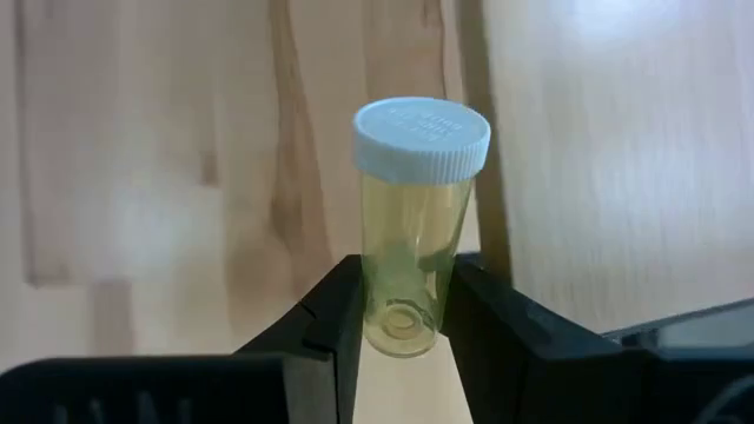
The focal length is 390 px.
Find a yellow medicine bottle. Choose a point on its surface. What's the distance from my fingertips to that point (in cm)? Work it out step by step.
Where the fingertips would meet: at (412, 274), depth ≈ 10.9 cm
Yellow medicine bottle: at (415, 230), depth ≈ 7.8 cm
Forward = object depth − fingertip depth = 7.8 − 10.9 = -3.1 cm
Right of the fingertips ≈ -0.2 cm
Down from the fingertips ≈ -1.4 cm
Total distance = √(forward² + right² + down²) = √((-3.1)² + (-0.2)² + (-1.4)²) = 3.4 cm
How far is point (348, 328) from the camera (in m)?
0.07
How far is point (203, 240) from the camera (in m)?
0.20
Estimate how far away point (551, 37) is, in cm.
9.9
